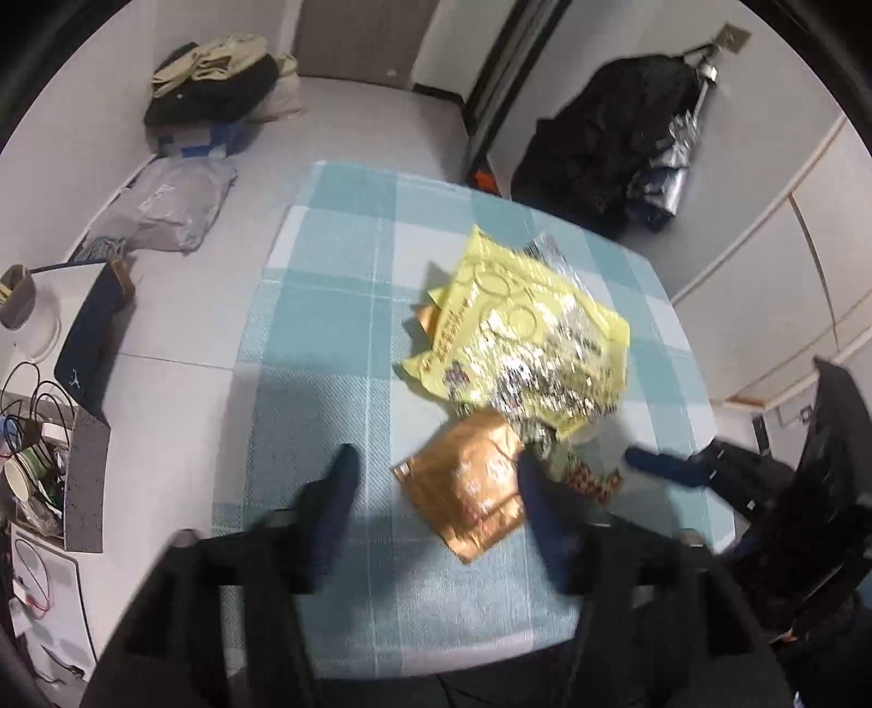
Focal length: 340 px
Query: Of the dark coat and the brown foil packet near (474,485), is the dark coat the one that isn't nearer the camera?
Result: yes
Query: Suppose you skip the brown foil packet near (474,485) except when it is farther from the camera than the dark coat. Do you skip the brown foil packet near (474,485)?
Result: yes
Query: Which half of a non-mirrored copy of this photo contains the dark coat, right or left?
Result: right
